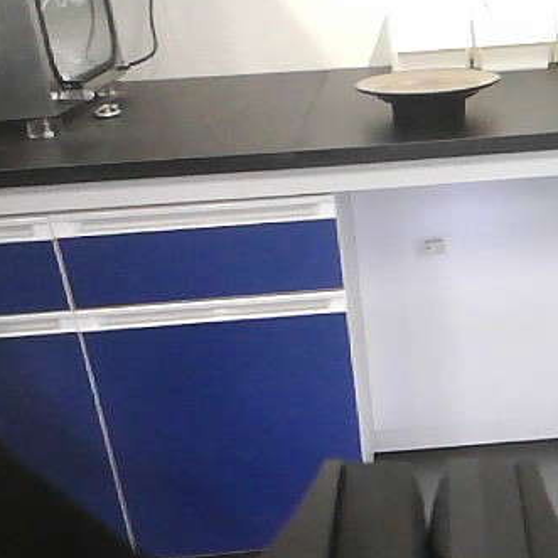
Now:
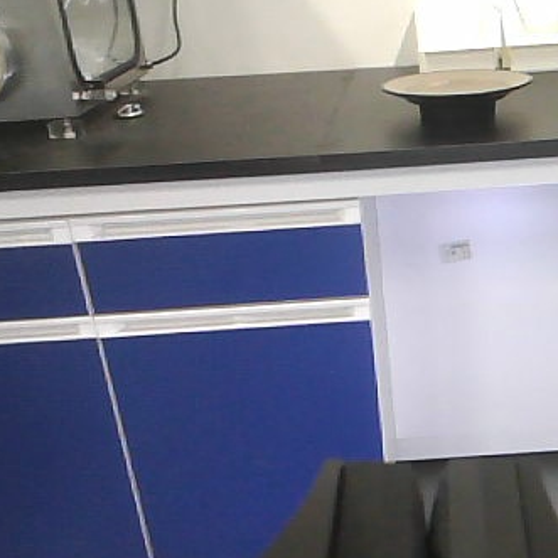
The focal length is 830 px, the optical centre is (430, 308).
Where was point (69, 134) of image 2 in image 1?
[48, 133]
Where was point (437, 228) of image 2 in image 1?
[411, 224]
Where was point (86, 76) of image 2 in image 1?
[64, 77]
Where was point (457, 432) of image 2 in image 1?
[434, 423]
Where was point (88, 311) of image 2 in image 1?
[69, 305]
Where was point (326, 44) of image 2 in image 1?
[301, 45]
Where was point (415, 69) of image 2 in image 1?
[388, 69]
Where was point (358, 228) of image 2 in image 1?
[333, 222]
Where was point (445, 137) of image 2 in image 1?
[417, 133]
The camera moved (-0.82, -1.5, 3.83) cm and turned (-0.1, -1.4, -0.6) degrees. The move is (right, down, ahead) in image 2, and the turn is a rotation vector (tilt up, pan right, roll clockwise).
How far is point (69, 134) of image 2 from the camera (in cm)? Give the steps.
Same point in image 1: (48, 133)
Lens distortion: small
Without the rotation = (48, 133) rotated by (0.1, 1.4, 0.6) degrees = (74, 130)
Shift in x = 74 - 69 = 5 px, too small to triangulate
Depth ~ 125.3 cm
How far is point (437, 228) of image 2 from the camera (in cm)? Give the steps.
Same point in image 1: (411, 224)
Lens distortion: small
Without the rotation = (411, 224) rotated by (0.1, 1.4, 0.6) degrees = (432, 222)
Shift in y = 222 - 228 = -6 px, too small to triangulate
Depth ~ 151.3 cm
